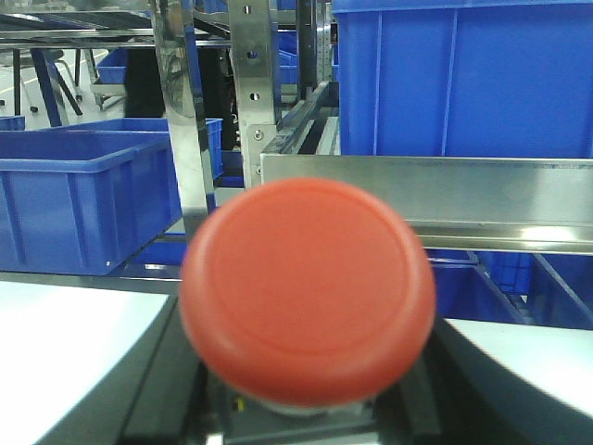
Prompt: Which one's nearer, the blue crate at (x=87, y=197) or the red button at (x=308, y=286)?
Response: The red button.

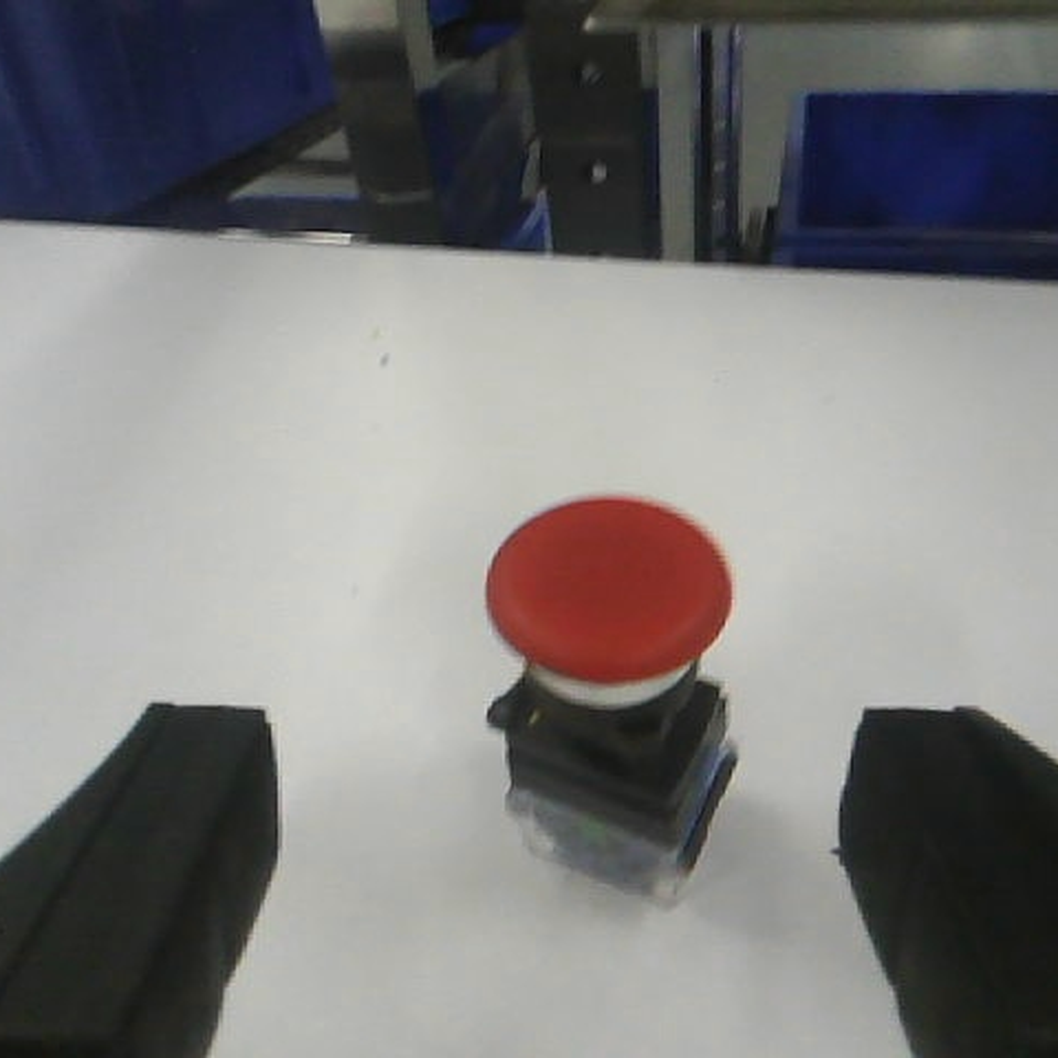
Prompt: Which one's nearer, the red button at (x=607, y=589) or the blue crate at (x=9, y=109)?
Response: The red button.

